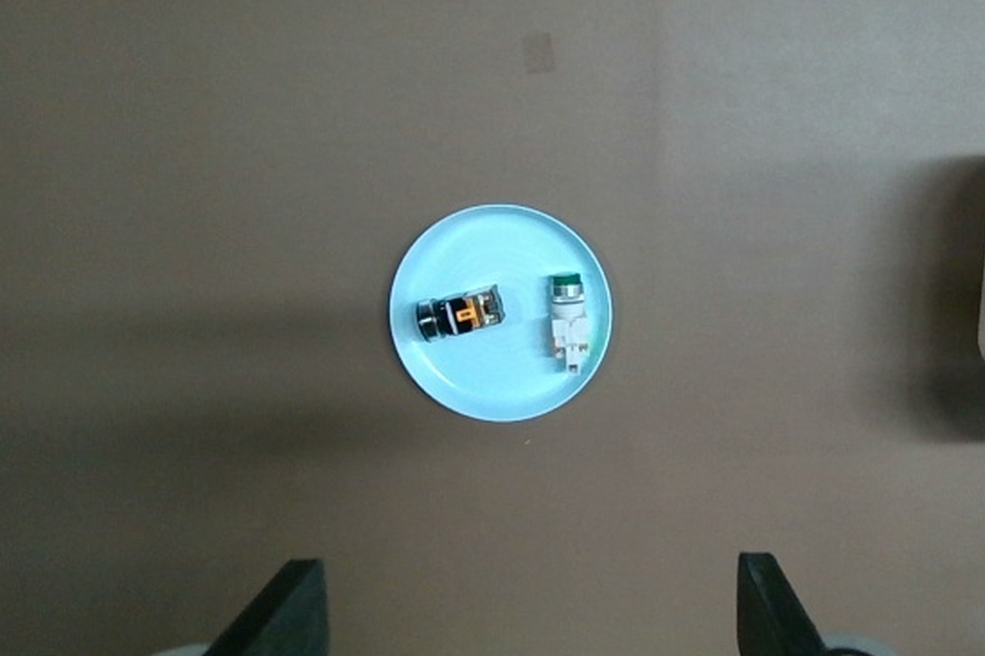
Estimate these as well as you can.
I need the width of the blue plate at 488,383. 18.7 centimeters
